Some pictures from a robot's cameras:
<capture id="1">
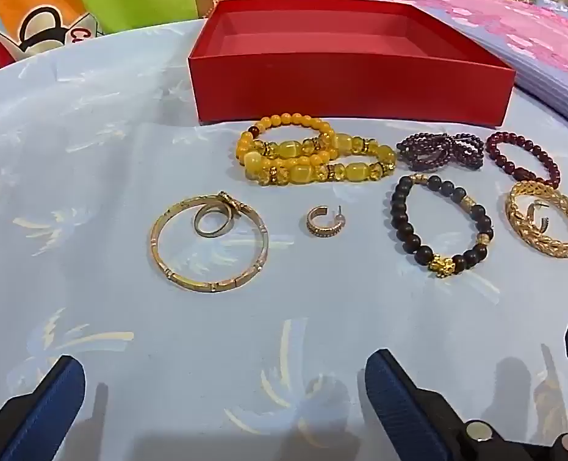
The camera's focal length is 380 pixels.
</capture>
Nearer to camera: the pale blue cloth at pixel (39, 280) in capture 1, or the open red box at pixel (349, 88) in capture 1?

pale blue cloth

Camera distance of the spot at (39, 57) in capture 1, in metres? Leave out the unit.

0.358

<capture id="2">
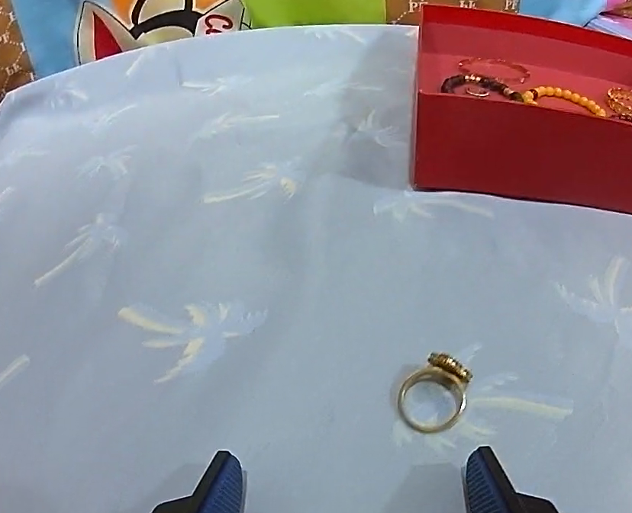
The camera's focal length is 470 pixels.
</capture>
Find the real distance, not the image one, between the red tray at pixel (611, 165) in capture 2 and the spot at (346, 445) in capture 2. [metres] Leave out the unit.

0.170

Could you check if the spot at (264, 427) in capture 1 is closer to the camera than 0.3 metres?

Yes.

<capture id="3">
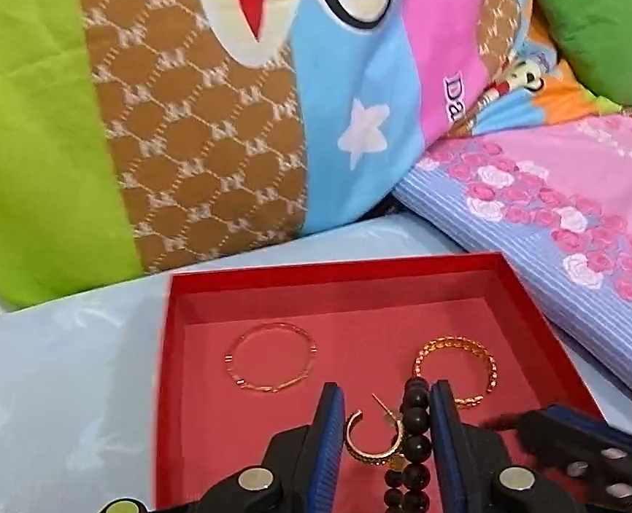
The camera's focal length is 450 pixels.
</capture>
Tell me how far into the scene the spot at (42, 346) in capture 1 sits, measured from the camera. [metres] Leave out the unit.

0.129

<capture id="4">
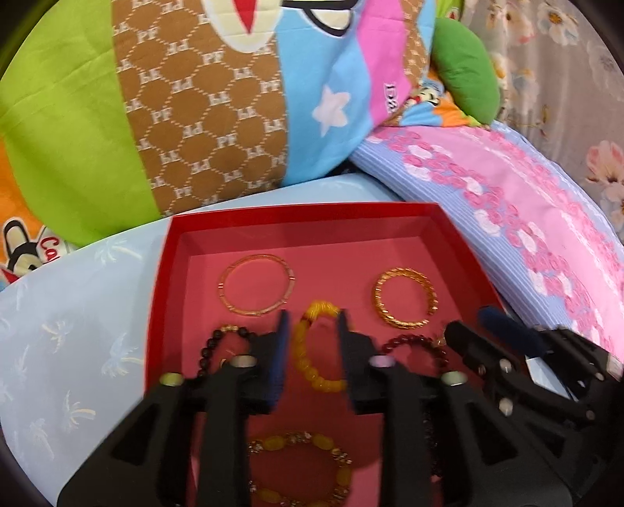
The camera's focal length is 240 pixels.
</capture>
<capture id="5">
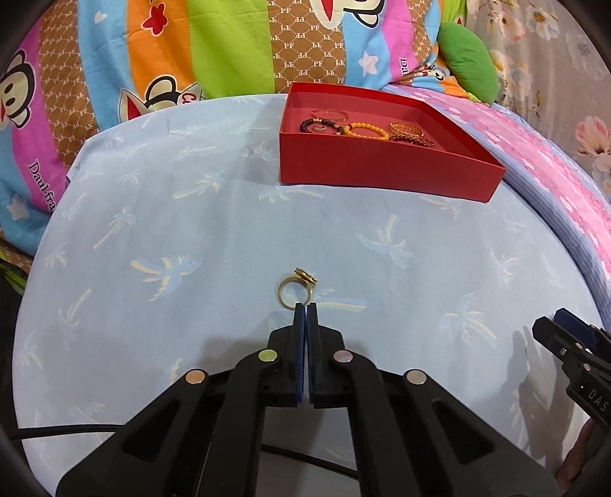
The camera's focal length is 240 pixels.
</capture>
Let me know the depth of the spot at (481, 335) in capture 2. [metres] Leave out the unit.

0.152

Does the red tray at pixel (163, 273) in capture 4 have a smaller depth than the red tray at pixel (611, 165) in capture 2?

Yes.

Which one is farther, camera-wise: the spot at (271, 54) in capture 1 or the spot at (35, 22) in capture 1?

spot at (35, 22) in capture 1

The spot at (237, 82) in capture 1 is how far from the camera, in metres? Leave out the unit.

0.230

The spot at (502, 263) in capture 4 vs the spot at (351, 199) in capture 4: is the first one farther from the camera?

No.

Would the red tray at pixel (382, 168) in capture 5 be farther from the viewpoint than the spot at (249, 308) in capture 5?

Yes.

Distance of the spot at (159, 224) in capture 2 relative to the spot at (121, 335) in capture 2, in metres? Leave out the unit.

0.069

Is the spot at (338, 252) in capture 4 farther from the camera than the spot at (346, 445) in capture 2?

Yes.

